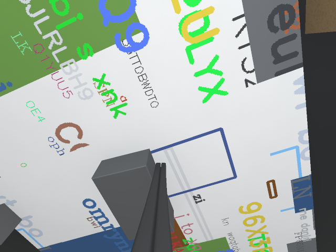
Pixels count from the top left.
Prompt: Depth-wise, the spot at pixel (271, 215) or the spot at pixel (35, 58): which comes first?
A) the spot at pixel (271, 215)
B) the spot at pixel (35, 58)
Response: B)

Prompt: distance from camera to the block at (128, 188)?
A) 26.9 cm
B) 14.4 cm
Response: B)

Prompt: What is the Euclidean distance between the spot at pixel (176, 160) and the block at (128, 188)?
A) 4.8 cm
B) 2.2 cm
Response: A)

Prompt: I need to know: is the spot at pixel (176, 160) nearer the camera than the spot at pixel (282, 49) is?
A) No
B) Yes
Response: A)

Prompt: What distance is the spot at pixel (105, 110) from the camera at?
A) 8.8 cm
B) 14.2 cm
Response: B)

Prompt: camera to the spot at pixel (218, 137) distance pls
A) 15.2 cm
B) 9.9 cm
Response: A)

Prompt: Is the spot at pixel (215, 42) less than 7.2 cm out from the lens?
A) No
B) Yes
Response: A)

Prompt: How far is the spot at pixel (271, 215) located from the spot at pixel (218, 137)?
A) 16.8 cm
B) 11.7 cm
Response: B)

